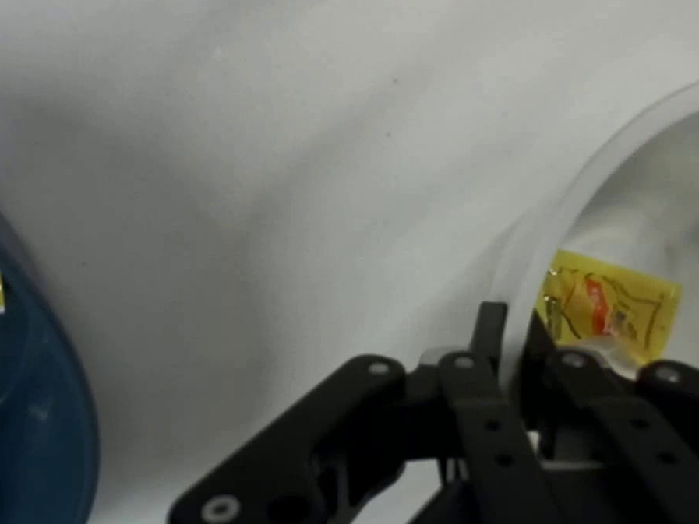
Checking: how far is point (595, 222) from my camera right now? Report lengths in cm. 19.6 cm
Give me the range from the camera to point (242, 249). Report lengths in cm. 19.2 cm
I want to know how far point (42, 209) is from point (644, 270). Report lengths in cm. 20.0 cm
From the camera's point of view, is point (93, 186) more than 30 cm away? no
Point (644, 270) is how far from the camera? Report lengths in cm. 20.0 cm
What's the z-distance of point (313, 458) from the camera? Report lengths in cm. 9.6 cm
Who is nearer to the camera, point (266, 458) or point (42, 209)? point (266, 458)
